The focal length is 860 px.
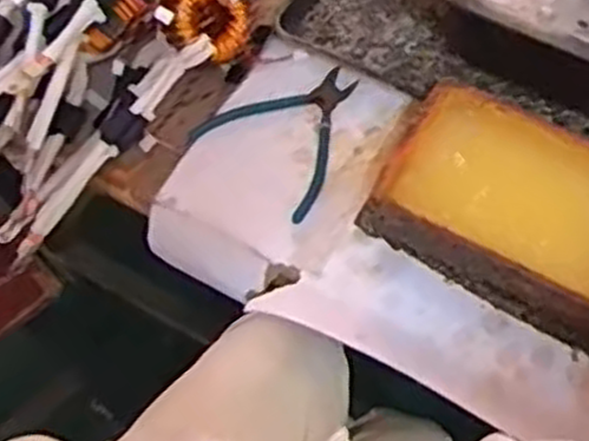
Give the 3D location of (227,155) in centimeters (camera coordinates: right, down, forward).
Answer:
(-5.6, -5.7, 75.6)

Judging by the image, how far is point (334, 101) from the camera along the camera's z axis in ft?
2.511

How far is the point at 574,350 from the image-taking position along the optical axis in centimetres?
64.4

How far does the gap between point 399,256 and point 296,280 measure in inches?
3.29

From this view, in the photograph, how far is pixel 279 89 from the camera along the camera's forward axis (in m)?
0.776

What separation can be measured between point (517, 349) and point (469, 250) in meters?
0.085

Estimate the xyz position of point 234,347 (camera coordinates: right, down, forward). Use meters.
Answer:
(-0.046, 0.100, 0.700)

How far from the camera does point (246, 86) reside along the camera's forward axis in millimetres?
787

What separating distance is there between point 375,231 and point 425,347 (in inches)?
4.08

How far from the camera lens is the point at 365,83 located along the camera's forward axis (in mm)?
769

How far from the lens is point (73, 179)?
0.735 m

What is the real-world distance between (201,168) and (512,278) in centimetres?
28.3

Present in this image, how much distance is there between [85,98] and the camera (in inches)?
31.83

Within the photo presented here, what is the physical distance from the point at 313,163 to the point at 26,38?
250 mm

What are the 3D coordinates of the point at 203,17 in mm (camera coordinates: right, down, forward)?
(-80, -183, 788)

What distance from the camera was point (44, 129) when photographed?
2.443 ft

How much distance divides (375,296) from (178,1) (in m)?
0.297

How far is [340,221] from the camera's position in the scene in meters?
0.711
